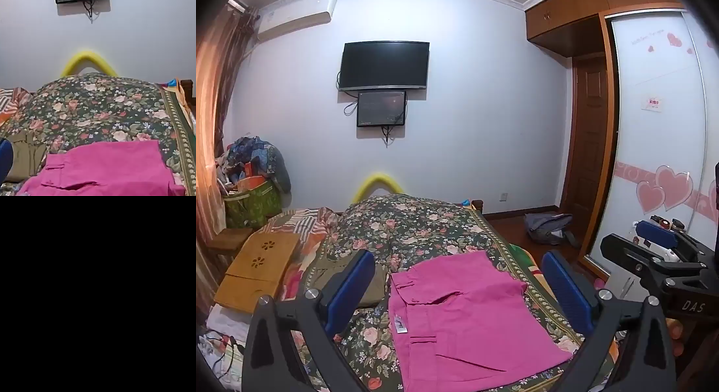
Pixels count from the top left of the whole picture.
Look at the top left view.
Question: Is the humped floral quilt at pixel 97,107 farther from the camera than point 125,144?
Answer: yes

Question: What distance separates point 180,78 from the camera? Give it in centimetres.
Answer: 181.7 centimetres

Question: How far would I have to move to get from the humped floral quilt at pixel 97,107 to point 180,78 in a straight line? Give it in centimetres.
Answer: 118.4 centimetres

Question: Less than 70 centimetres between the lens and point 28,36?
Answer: no

